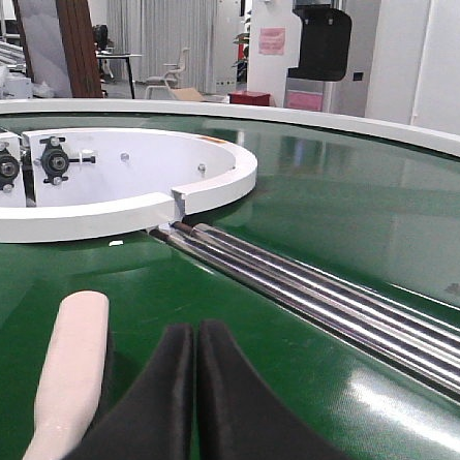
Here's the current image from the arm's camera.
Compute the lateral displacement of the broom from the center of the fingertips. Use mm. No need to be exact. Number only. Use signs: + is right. -73
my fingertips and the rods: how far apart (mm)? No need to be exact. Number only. 422
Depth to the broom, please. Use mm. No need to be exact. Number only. 318
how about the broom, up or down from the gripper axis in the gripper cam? down
